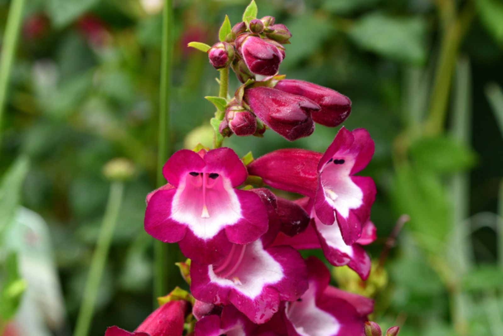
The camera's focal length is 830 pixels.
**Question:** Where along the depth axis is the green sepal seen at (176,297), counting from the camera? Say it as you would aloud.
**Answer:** twenty-two centimetres

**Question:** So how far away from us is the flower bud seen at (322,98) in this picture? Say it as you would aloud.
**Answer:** twenty-one centimetres

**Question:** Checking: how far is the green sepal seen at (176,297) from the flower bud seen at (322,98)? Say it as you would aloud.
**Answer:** six centimetres

